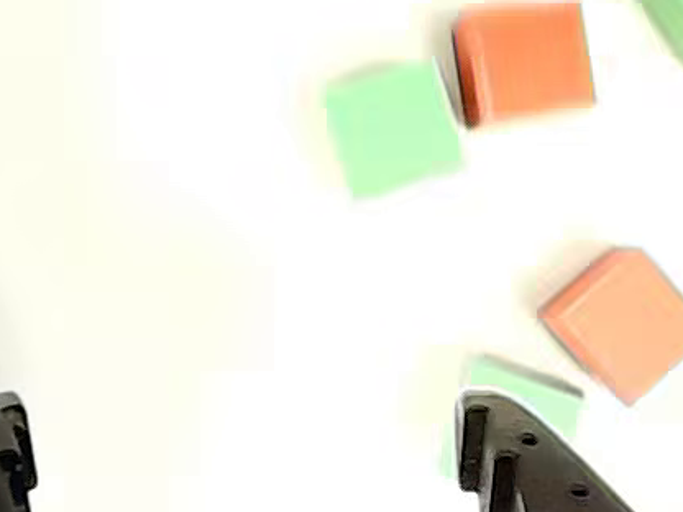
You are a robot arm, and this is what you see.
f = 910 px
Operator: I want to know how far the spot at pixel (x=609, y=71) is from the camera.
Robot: 18.7 centimetres or so.
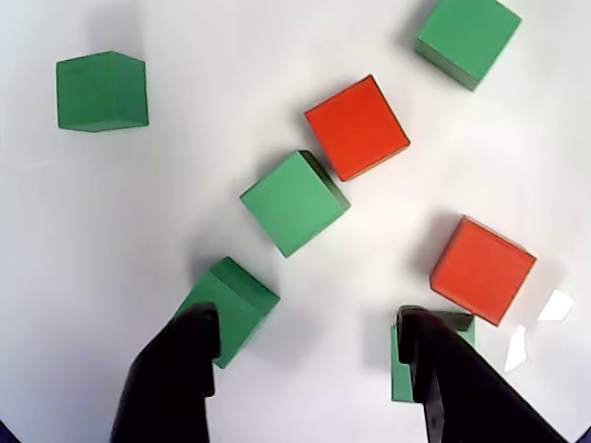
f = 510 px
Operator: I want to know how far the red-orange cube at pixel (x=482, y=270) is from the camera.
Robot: 14.5 centimetres or so.
